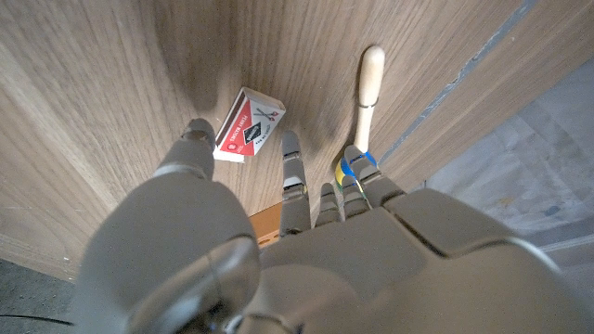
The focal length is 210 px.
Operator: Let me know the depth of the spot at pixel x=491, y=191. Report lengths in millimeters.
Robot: Somewhere near 421mm.
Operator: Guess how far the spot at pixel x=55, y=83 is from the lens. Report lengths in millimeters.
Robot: About 109mm.
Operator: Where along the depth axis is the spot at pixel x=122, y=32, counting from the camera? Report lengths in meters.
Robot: 0.102m.
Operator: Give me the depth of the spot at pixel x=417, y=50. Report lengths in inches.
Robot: Approximately 7.0in.
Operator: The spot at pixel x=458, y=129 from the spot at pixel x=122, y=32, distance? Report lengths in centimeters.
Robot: Somewhere around 43.9cm.
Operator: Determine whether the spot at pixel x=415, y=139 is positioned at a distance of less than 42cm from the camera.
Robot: yes
